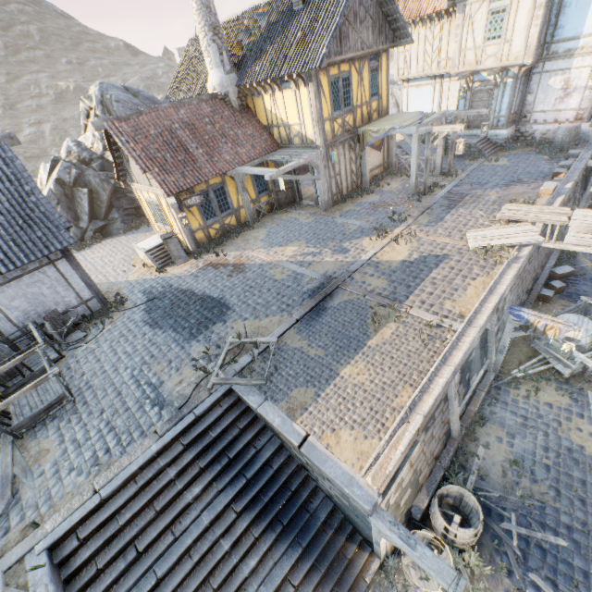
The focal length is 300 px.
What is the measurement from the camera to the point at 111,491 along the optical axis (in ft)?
19.9

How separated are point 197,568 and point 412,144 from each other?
1612cm

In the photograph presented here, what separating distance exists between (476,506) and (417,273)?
6.30 metres

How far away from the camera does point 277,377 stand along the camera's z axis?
7.57 metres

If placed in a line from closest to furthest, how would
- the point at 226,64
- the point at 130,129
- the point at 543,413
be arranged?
the point at 543,413, the point at 130,129, the point at 226,64

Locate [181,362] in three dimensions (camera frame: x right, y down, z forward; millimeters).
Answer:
(-3329, 1927, 8625)

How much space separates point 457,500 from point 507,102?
1964 cm

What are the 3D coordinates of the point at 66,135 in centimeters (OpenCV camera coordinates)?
(-3626, -2531, 4669)

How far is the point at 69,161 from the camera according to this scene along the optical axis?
1797cm

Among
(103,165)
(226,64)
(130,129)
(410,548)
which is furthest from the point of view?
(103,165)

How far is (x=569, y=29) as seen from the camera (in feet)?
46.0

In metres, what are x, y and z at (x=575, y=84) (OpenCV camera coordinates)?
(14.02, -10.59, 14.84)

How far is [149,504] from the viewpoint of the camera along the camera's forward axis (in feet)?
20.5

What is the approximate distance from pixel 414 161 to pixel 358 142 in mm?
3089

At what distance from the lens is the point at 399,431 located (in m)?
5.93

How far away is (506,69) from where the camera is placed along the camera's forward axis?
15602mm

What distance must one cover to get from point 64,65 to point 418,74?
87.5 m

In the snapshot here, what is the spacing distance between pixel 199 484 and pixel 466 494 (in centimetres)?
610

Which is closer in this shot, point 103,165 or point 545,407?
point 545,407

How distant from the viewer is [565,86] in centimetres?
1510

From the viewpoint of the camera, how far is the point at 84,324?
36.7 ft

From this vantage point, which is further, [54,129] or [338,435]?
[54,129]

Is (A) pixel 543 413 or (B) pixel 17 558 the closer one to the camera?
(B) pixel 17 558
